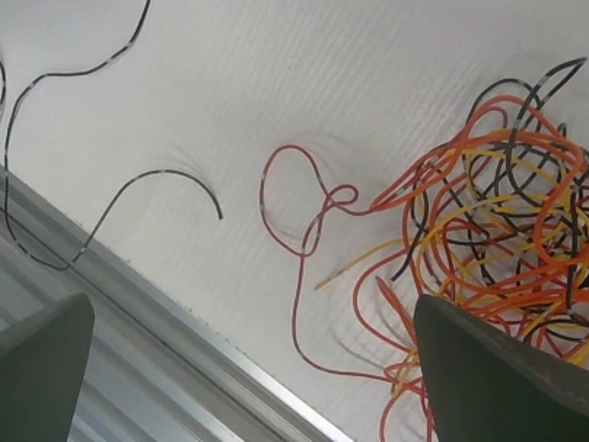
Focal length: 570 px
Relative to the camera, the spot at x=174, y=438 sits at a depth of 12 in.
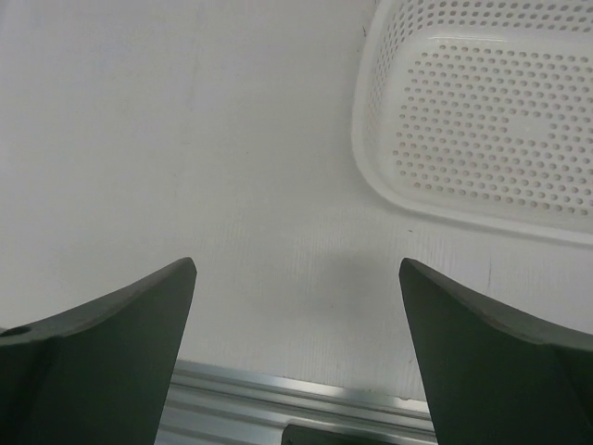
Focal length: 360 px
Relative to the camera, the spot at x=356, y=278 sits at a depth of 16 in.
